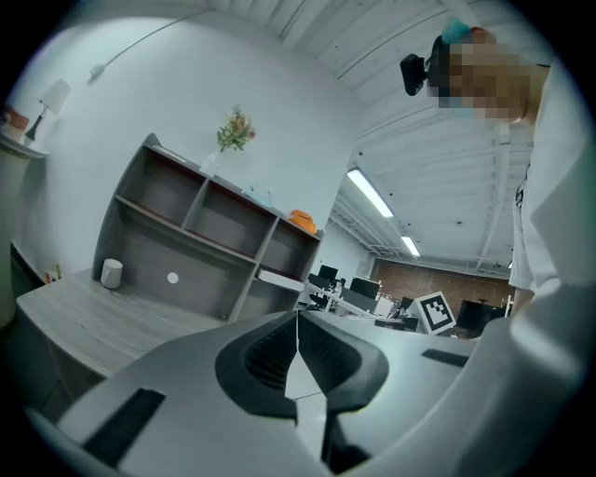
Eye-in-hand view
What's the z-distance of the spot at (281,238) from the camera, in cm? 74.8 cm
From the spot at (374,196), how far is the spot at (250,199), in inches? 80.6 in
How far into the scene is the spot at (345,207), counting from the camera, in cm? 317.8 cm
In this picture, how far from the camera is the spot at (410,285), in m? 3.699 m
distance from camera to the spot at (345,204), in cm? 312.7 cm
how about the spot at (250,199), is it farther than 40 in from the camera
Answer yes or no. No
